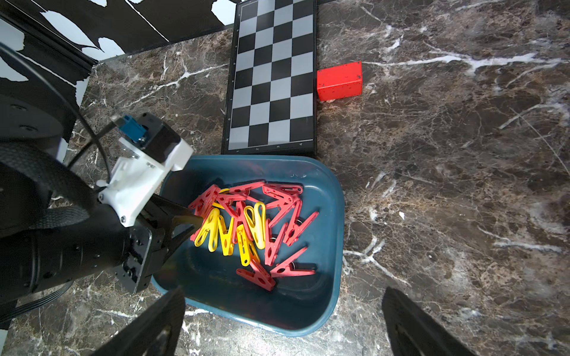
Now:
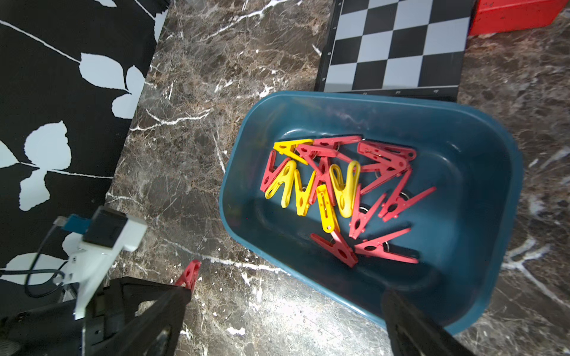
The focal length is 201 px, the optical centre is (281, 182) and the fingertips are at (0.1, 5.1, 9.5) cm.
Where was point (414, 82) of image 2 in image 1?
[287, 138]
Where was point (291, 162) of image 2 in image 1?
[215, 210]
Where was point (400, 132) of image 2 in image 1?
[288, 174]
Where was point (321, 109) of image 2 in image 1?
[228, 165]
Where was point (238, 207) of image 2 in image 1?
[173, 260]
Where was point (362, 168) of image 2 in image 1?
[266, 206]
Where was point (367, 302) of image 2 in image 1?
[283, 318]
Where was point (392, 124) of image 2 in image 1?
[281, 170]
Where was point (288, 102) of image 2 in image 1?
[203, 164]
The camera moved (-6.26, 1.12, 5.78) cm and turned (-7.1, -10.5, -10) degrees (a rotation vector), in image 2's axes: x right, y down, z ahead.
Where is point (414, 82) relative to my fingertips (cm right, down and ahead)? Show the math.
In image 1: (287, 138)
Lens distortion: small
Without the rotation = (287, 138) rotated by (7.1, 10.5, 10) degrees = (336, 115)
Parallax in x = 336 - 414 = -78 px
Pixels from centre = 336 - 281 = 55 px
Depth = (focal length × move right - pixels from centre × move ahead) / parallax = (201 × (-6.26) - 55 × 5.78) / (-78) = (-1258.26 - 317.9) / (-78) = -1576.16 / (-78) = 20.2 cm
Right of the camera ≈ 13.4 cm
Down from the camera ≈ -9.5 cm
From the fingertips = (right, down, depth) - fingertips = (13.4, -9.5, 20.2) - (0.1, 5.1, 9.5) = (13.3, -14.6, 10.7) cm
Is that point where the fingertips would close? no
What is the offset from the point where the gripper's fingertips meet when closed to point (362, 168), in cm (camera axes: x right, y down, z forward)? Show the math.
In image 1: (266, 206)
Lens distortion: small
Without the rotation = (266, 206) rotated by (7.1, 10.5, 10) degrees = (301, 181)
Parallax in x = 301 - 362 = -61 px
Pixels from centre = 301 - 281 = 20 px
Depth = (focal length × move right - pixels from centre × move ahead) / parallax = (201 × (-6.26) - 20 × 5.78) / (-61) = (-1258.26 - 115.6) / (-61) = -1373.86 / (-61) = 22.5 cm
Right of the camera = (x - centre x) × depth / focal length = (362 - 281) × 22.5 / 201 = 9.1 cm
Down from the camera = (y - centre y) × depth / focal length = (168 - 182) × 22.5 / 201 = -1.6 cm
From the fingertips = (right, down, depth) - fingertips = (9.1, -1.6, 22.5) - (0.1, 5.1, 9.5) = (9.0, -6.7, 13.0) cm
Is that point where the fingertips would close? no
